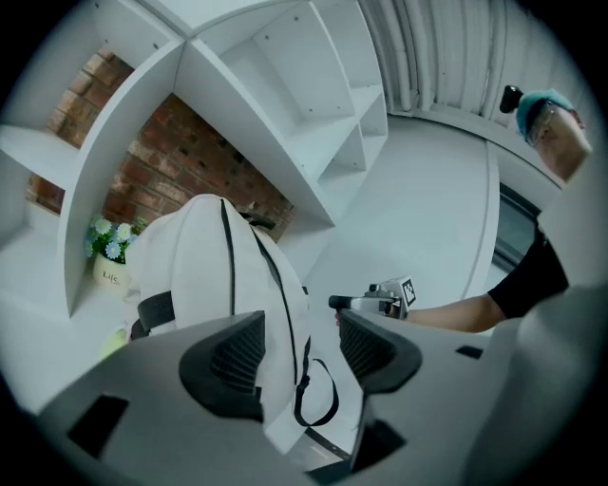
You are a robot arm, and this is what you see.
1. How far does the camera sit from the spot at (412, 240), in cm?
It's 73.0 cm away.
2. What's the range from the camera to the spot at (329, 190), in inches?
27.0 in or so.
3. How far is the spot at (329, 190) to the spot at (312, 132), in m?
~0.295 m
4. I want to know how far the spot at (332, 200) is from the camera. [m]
That's 0.660 m.
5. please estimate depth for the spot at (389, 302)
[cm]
About 23.9 cm.
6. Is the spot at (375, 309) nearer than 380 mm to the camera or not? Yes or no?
Yes
